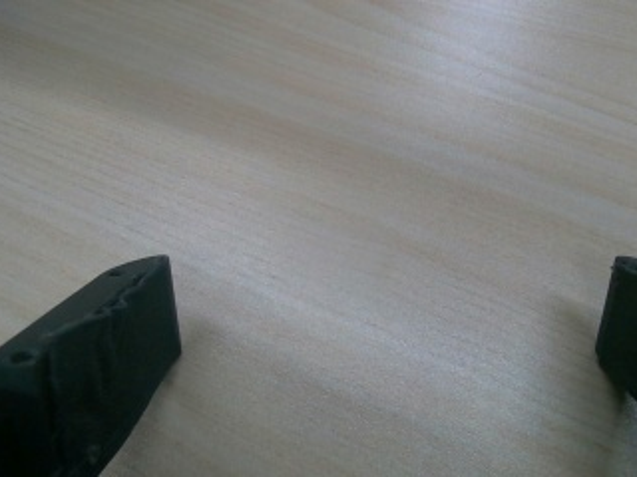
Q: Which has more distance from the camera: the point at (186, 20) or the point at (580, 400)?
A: The point at (186, 20)
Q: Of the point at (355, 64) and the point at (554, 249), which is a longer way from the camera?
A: The point at (355, 64)
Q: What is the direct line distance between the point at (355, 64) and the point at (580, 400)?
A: 116 millimetres
